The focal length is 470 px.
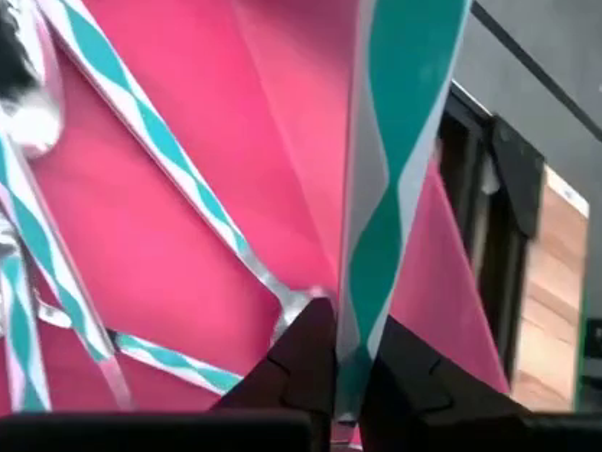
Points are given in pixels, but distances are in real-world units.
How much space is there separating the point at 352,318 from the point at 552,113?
8.550 feet

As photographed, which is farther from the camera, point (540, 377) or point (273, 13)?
point (540, 377)

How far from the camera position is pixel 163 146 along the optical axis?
0.176 meters

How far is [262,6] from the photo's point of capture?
204mm

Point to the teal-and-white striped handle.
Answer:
[365, 302]

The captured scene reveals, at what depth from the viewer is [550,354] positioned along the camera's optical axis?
0.342m

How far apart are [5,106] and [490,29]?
2.248m

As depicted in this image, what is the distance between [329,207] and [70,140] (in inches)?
4.43

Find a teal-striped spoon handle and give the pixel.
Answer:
(383, 150)

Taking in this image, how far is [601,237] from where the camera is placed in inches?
97.89

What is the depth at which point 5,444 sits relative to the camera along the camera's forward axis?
3.4 cm

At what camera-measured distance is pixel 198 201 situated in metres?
0.183

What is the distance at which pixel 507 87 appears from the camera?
2.066m

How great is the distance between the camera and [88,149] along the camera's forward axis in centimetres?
16.3

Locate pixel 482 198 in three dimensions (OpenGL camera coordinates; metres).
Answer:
(0.120, 0.018, -0.310)

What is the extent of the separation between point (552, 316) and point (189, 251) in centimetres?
29.2

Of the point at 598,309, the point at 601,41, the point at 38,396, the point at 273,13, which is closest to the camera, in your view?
the point at 38,396

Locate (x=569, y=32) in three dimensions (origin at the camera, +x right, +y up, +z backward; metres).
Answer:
(1.438, 1.035, -2.534)
